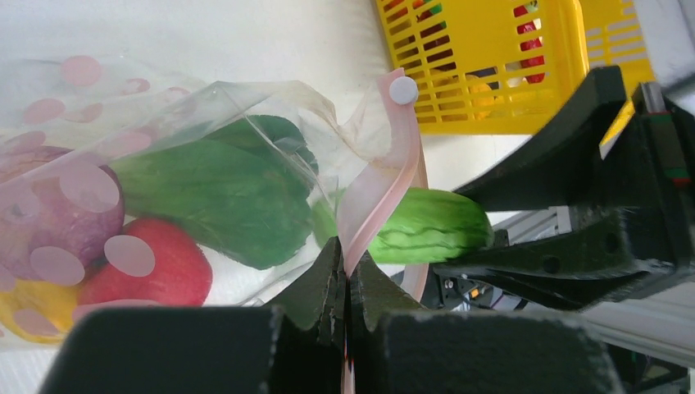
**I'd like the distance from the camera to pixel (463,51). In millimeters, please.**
323

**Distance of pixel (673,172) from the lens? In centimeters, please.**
12.5

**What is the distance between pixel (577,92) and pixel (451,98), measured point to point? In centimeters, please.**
20.4

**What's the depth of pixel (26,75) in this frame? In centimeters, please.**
27.4

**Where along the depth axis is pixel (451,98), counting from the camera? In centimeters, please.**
35.5

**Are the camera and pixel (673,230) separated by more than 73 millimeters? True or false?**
true

